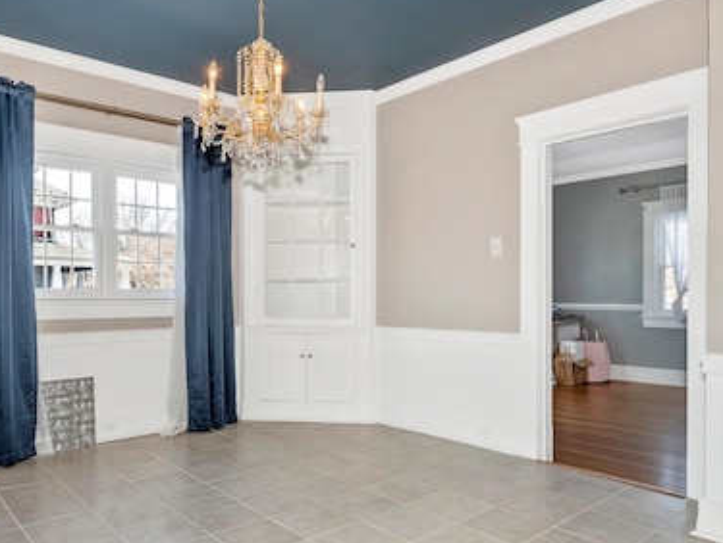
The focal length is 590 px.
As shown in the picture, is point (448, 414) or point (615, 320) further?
point (615, 320)

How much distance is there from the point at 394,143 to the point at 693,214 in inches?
98.3

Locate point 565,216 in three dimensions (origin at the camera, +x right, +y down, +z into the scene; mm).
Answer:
(2907, -760, 8793)

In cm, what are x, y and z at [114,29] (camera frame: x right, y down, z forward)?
(-164, -158, 386)

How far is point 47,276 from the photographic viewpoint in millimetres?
4131

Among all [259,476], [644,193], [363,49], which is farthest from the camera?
[644,193]

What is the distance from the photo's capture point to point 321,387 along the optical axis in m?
5.09

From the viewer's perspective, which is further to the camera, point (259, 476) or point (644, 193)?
point (644, 193)

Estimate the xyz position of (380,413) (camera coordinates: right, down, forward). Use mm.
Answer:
(156, 1247, 5072)

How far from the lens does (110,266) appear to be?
4.42 metres

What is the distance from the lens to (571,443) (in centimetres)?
450

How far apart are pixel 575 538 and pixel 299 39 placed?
3.45m

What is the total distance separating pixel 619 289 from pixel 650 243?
0.73 metres

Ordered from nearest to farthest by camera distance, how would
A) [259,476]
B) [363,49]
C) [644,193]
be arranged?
[259,476] < [363,49] < [644,193]

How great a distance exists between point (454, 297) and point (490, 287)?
1.11 feet

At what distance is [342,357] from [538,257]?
1.91 metres

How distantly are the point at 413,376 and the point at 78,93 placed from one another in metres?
3.40

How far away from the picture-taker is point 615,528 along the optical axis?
2.87m

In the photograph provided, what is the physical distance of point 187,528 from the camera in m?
2.70

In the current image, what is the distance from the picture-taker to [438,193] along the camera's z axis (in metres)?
4.76

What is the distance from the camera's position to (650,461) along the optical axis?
4036mm

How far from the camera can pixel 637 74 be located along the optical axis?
3.63 m
